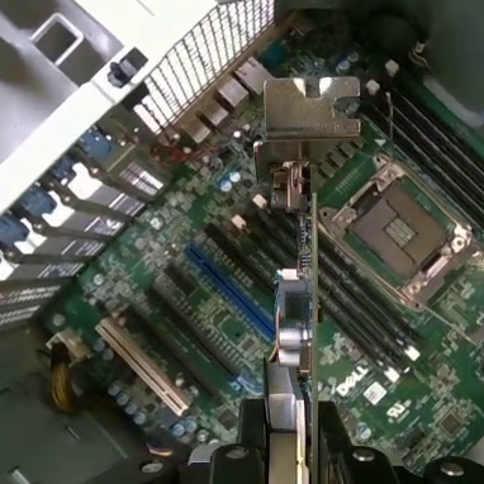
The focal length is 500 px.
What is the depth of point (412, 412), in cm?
35.0
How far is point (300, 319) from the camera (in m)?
0.13
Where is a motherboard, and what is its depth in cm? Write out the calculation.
Pixel: (458, 286)
Edges: (165, 140), (470, 446)
Span in pixels = √((470 - 165)² + (446 - 140)²) = 432 px
Real span ≈ 30.2 cm
Depth = focal length × real span / span in pixels = 500 × 30.2 / 432 = 35.0 cm
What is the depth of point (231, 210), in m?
0.36
